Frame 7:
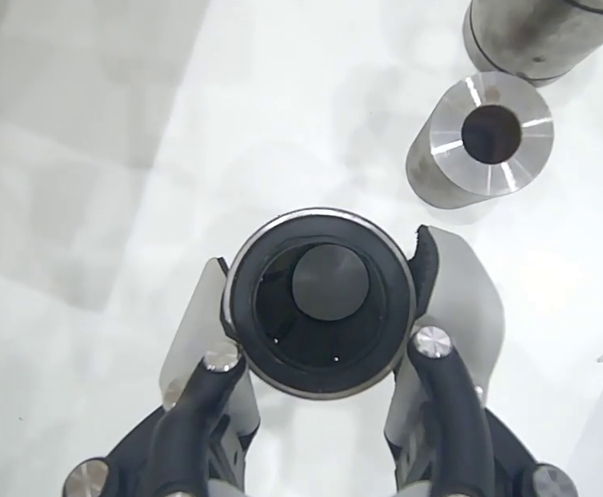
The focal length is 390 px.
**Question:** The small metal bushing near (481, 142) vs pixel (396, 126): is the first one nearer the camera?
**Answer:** yes

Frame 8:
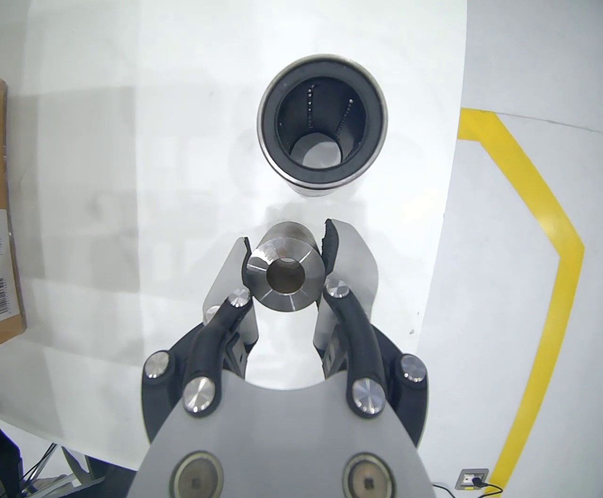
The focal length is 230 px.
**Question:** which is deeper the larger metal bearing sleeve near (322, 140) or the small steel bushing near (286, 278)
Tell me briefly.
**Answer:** I think the larger metal bearing sleeve.

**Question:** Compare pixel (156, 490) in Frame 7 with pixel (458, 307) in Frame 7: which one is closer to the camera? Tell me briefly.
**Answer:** It looks like pixel (156, 490) in Frame 7 is nearer.

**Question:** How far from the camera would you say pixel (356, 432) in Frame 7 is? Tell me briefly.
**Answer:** Close to 17.0 cm.

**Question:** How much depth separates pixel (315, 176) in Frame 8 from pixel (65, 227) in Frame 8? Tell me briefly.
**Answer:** Roughly 9.4 cm farther from the camera.

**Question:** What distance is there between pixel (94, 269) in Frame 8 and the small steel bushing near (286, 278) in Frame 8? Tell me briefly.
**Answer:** I get 18.8 cm.

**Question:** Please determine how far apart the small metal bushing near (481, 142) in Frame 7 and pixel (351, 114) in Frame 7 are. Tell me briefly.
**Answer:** Approximately 6.4 cm.

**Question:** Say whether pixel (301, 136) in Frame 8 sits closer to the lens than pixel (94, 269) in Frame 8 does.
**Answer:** yes

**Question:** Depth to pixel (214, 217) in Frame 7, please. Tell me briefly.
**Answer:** Approximately 17.7 cm.

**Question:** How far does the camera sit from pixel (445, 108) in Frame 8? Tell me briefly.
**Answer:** That's 13.8 cm.

